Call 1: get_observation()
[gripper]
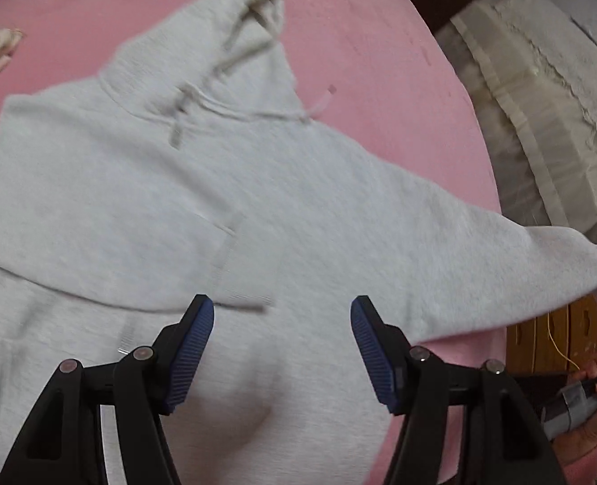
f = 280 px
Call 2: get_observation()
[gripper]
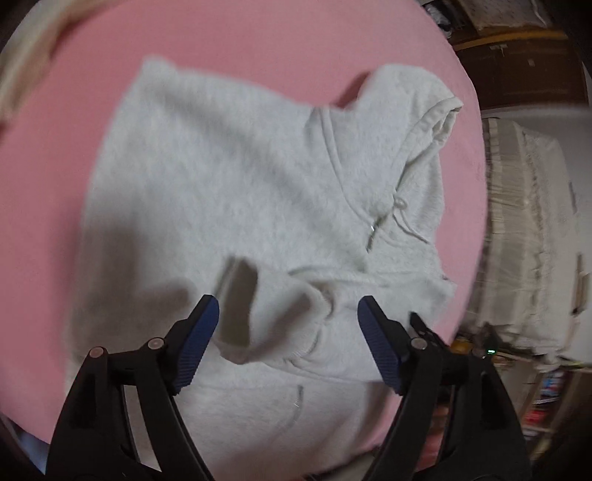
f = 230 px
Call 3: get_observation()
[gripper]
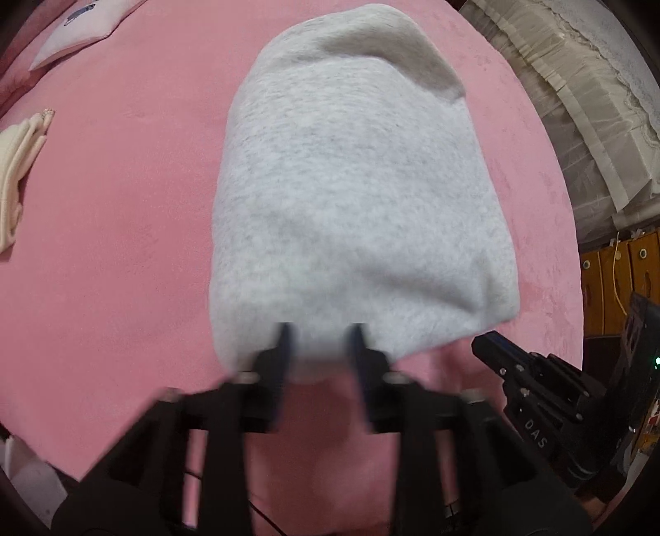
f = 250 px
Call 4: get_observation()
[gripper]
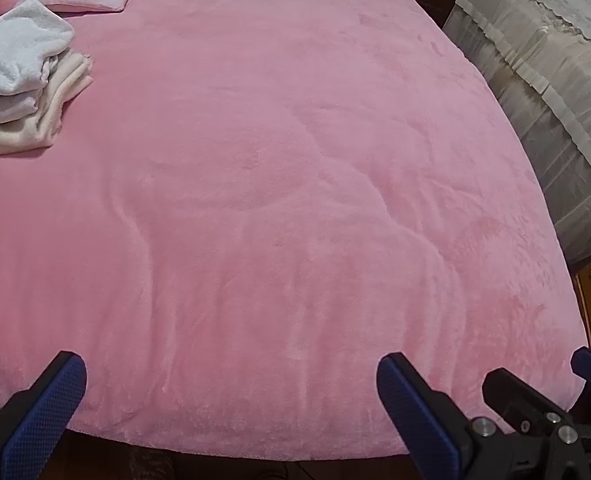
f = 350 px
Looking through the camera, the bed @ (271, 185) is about 22.7 inches away.
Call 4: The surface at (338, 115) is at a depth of 28.7 inches.
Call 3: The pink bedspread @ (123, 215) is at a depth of 7.9 inches.
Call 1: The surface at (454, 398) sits 2.6 inches from the camera.
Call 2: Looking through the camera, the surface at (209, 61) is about 6.0 inches away.
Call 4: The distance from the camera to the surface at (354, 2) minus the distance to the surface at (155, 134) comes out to 23.6 inches.
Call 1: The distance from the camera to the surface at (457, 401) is 2.7 inches.
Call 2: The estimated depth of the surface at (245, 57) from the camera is 6.7 inches.
